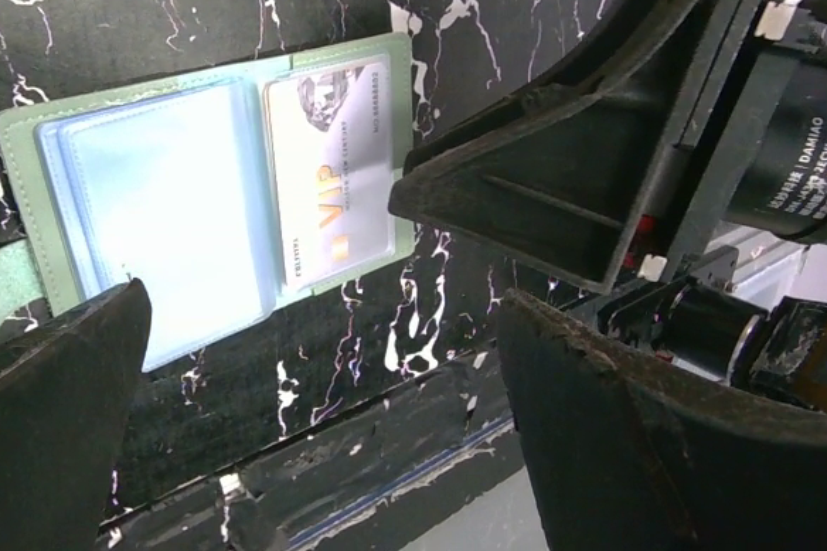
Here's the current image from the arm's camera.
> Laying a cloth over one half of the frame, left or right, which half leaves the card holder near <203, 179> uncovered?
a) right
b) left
a
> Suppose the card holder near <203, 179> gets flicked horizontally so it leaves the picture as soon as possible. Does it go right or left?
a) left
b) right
a
